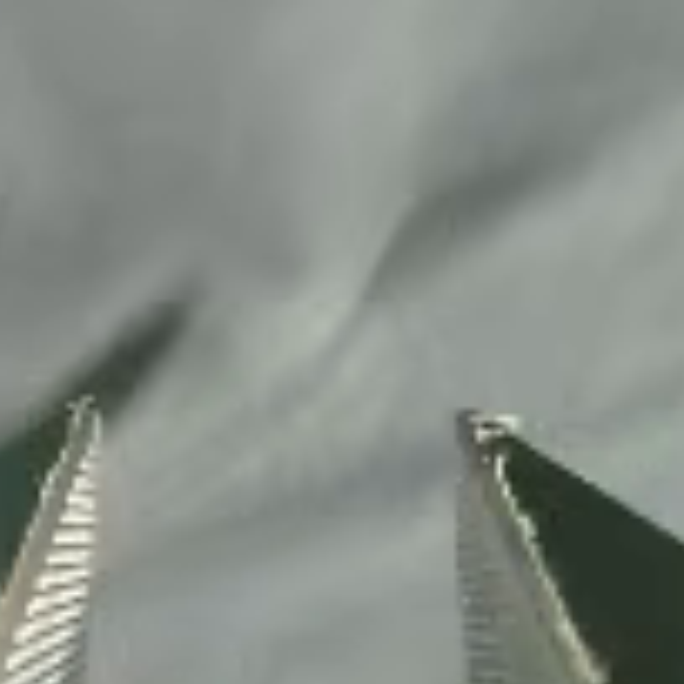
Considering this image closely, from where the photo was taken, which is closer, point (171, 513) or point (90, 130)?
point (90, 130)

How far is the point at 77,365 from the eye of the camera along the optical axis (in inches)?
8.53

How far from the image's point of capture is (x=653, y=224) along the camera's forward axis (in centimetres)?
24.3

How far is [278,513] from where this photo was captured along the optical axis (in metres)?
0.252

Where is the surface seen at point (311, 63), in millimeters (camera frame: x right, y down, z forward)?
(-4, -35, 198)

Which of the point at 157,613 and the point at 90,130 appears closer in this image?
the point at 90,130

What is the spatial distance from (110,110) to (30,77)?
0.012 metres

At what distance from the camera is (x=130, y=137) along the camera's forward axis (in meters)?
0.195

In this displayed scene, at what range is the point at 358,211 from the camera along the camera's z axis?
0.218 metres

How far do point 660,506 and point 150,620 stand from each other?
0.308 feet

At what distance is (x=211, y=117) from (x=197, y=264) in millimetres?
23

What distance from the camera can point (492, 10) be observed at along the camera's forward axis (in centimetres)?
20.4

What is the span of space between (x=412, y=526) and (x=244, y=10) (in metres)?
0.107

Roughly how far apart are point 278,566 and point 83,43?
10.6 cm

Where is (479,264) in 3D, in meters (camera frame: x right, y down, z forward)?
(0.020, -0.011, 0.234)

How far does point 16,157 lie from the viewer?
0.626 feet

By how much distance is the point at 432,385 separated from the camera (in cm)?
24.7

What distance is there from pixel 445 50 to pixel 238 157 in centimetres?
3.0

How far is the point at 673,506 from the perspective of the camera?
29.1cm

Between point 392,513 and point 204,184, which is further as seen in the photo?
point 392,513

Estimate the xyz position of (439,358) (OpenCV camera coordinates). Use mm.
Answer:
(15, 2, 243)
